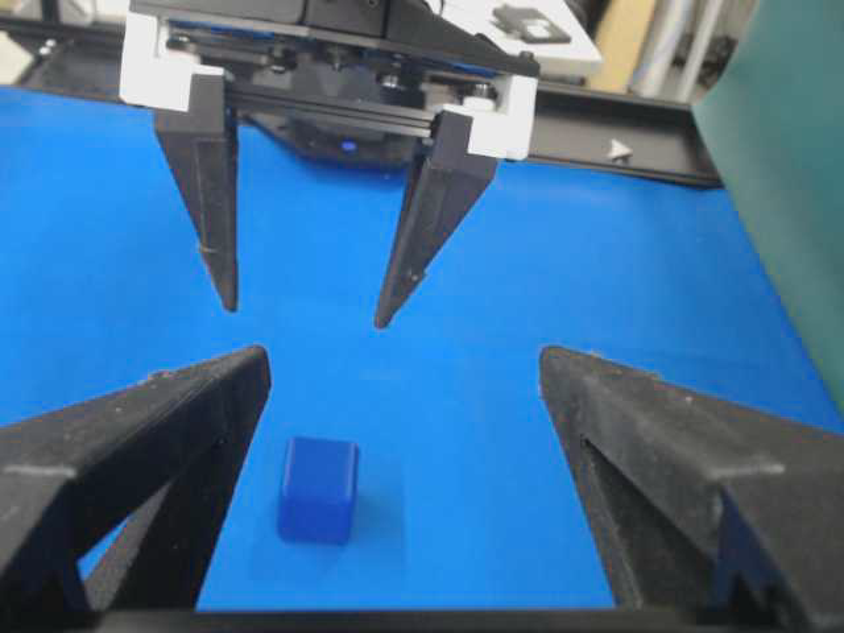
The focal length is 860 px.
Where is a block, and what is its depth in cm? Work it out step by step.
Location: (318, 489)
Edges: (313, 543), (323, 439)
Span in the image = sqrt((323 - 313)^2 + (543 - 439)^2) = 104 px
Actual span ≈ 5.4 cm
Depth = focal length * actual span / span in the image = 860 * 5.4 / 104 = 44.7 cm
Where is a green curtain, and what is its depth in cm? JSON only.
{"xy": [791, 185], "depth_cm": 74.4}
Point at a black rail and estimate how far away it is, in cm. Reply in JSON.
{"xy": [646, 125], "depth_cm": 92.9}
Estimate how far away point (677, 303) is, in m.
0.681
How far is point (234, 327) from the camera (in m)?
0.569
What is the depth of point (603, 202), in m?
0.780
